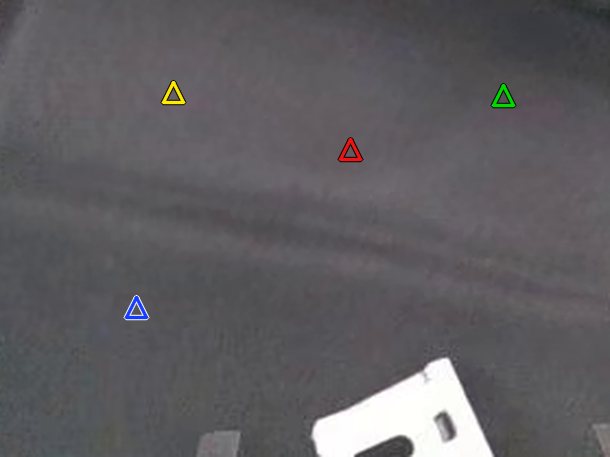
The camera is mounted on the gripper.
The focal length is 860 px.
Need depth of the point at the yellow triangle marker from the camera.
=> about 32.5 centimetres
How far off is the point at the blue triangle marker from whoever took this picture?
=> about 29.6 centimetres
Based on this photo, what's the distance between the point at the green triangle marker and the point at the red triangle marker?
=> about 7.0 centimetres
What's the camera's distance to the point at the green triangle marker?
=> about 34.4 centimetres
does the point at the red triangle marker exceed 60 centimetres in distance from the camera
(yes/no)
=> no
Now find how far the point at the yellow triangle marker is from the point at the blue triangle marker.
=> about 8.3 centimetres
